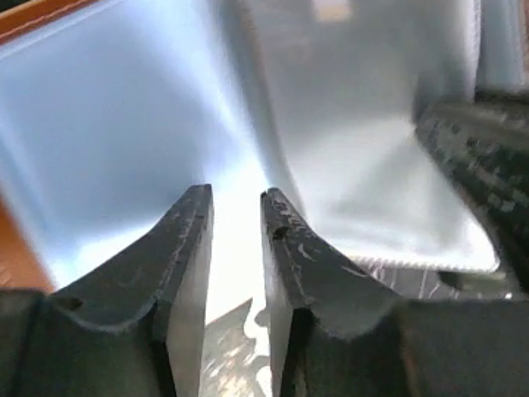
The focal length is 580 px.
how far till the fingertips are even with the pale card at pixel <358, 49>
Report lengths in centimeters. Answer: 1.6 cm
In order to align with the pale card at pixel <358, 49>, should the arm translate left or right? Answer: Right
